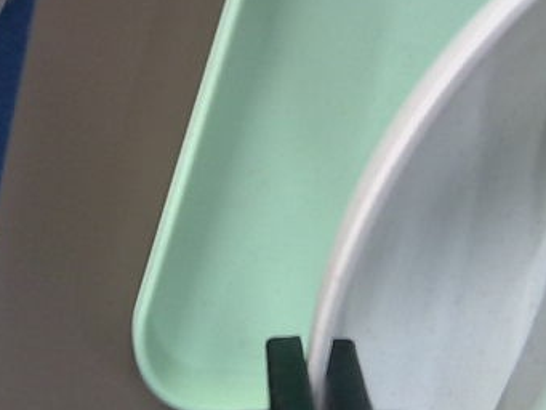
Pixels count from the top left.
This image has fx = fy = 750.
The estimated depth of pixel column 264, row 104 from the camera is 24.4 centimeters.
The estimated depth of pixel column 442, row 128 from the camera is 14.9 centimeters.
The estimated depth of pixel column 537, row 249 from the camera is 17.3 centimeters.
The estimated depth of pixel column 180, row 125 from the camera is 23.5 centimeters.
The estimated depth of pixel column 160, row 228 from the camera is 24.3 centimeters.
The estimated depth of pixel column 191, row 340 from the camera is 26.1 centimeters.
